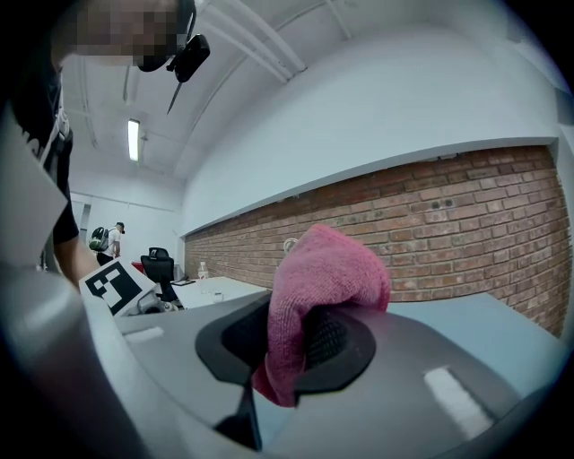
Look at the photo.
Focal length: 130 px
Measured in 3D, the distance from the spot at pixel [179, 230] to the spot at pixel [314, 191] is 3.9 metres.
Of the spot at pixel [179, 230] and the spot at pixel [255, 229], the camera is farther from the spot at pixel [179, 230].
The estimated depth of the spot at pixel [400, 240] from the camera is 0.5 metres.
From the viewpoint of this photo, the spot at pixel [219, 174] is 1.7 metres away.
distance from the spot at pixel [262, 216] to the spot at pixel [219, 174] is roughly 1.1 metres
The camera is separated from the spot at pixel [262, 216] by 1.2 metres.
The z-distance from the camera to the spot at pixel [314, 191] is 0.9 metres.
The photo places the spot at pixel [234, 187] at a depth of 1.3 metres.
